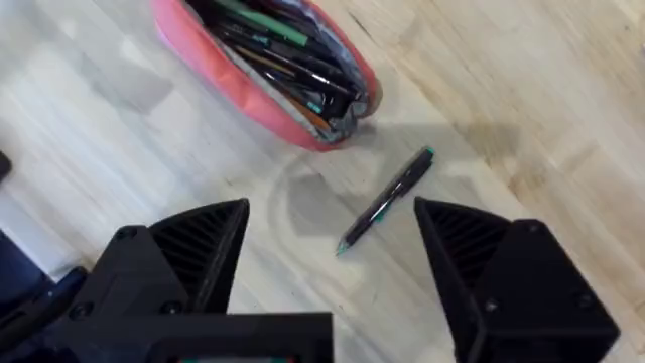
From where the picture was taken, the surface at (x=234, y=194) is about 39.6 cm away.
The surface at (x=141, y=154) lies at a distance from the surface at (x=324, y=299) of about 25.3 cm.
Looking through the camera, the surface at (x=43, y=235) is about 42.1 cm away.
Along the camera's viewing axis, the surface at (x=629, y=47) is 34.5 cm out.
The z-distance from the camera to the surface at (x=135, y=33) is 38.1 cm.
In this image, the depth of the surface at (x=324, y=299) is roughly 40.5 cm.
As far as I can tell, the surface at (x=413, y=284) is 39.3 cm from the camera.
